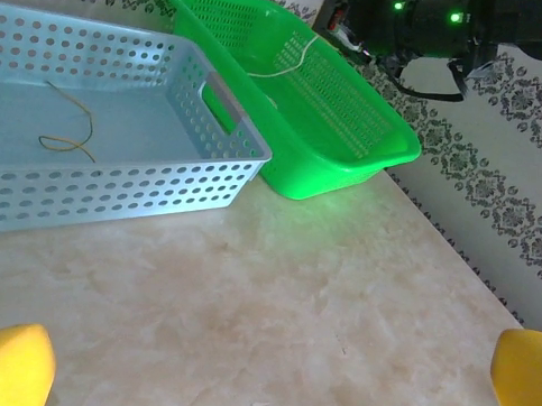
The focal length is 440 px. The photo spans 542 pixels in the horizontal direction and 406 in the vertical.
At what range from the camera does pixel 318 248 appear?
1.685ft

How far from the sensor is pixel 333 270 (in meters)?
0.501

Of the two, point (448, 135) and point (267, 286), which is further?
point (448, 135)

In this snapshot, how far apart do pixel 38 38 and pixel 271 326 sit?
36.1 centimetres

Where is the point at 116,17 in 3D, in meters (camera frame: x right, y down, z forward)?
(-0.218, -0.261, 0.607)

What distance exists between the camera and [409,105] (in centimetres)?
77.6

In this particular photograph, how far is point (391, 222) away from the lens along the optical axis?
633 mm

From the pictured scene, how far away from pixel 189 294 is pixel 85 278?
86mm

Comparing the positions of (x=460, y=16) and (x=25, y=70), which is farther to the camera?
(x=25, y=70)

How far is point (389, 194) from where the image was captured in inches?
27.03

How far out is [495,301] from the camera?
627 millimetres

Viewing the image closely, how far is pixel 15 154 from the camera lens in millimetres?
389

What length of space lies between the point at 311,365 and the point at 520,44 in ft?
1.001

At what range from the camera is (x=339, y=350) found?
1.401 ft

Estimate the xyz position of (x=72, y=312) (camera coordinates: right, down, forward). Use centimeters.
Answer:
(-14.6, 8.1, 32.5)

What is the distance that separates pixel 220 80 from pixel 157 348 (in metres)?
0.294

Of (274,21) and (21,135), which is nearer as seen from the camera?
(21,135)

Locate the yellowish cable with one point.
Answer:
[81,146]
